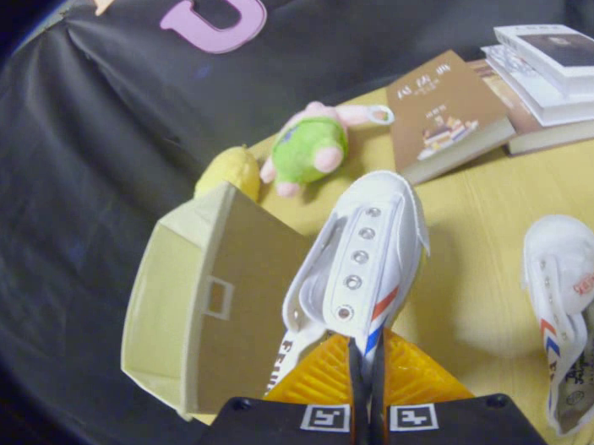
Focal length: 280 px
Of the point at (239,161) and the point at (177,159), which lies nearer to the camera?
The point at (239,161)
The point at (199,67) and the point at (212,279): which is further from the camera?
The point at (199,67)
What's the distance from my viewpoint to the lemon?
56.4 cm
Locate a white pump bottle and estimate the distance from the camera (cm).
Not visible
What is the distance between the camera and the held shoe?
14.5 cm
